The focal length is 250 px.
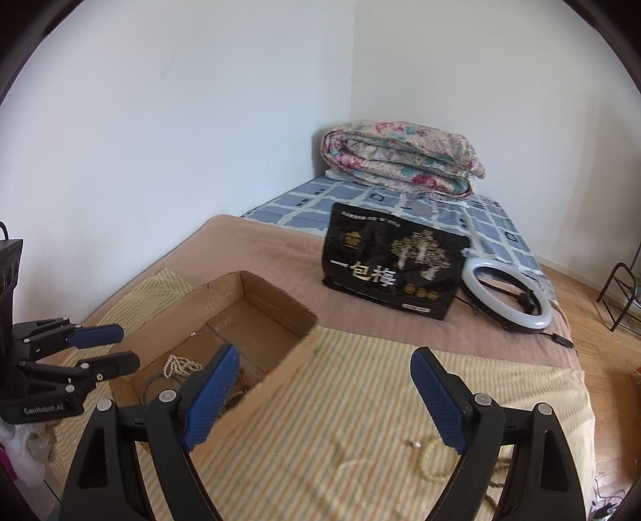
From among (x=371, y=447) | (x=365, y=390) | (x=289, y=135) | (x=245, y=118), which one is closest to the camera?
(x=371, y=447)

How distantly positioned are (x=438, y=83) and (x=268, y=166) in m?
1.151

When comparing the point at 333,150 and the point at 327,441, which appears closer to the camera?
the point at 327,441

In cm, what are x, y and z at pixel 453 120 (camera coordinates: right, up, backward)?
(77.3, 92.7, -108.0)

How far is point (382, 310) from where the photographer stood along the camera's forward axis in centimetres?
40.8

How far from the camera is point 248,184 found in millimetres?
747

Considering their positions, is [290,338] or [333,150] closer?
[290,338]

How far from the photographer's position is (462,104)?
0.994 meters

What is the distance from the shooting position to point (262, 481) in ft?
0.609

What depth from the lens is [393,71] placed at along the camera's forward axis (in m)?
1.040

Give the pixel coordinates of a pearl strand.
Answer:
(180, 365)

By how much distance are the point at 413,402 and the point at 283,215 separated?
0.640 meters

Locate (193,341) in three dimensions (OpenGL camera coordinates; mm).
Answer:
(-193, -94, -324)

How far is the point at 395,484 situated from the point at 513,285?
0.517 m

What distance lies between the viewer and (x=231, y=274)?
1.194ft

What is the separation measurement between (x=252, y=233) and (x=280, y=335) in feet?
1.117

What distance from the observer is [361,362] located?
32.0 centimetres

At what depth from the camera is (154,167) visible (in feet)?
1.366
